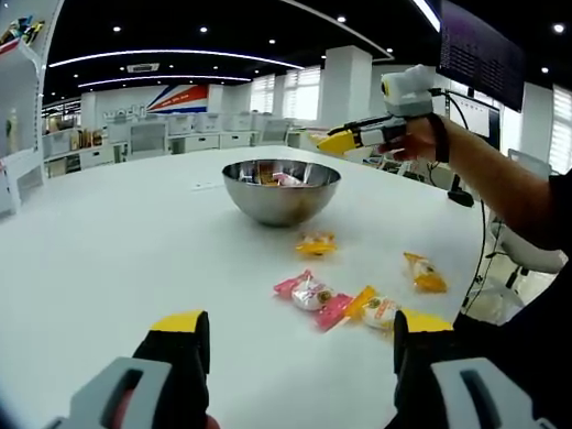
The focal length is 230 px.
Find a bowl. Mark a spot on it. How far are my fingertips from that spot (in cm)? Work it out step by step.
Where the fingertips would meet: pixel (297, 293), depth ≈ 12.4 cm
Bowl: pixel (281, 193), depth ≈ 30.5 cm
Ahead = object depth - fingertip depth = 30.5 - 12.4 = 18.1 cm
Right of the fingertips ≈ -2.5 cm
Down from the fingertips ≈ -6.4 cm
Straight-line distance = sqrt(ahead^2 + right^2 + down^2) = sqrt(18.1^2 + (-2.5)^2 + (-6.4)^2) = 19.4 cm
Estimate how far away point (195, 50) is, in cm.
382.5
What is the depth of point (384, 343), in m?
0.177
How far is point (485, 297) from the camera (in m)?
1.053
